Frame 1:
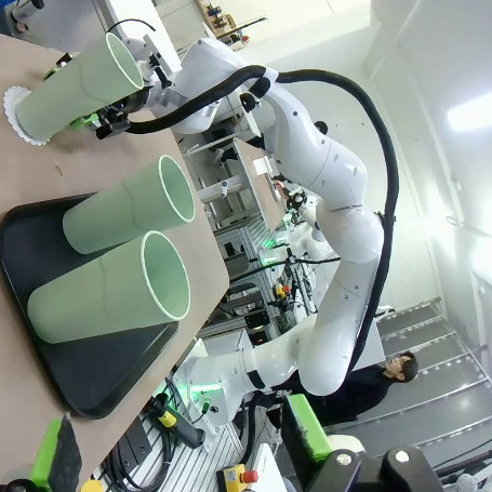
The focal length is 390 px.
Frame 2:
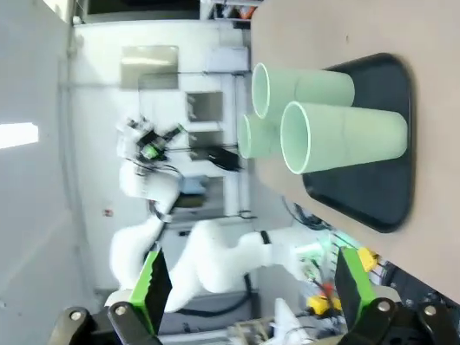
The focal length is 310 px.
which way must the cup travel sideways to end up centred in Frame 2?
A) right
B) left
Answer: B
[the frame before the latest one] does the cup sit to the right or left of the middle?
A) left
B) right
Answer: A
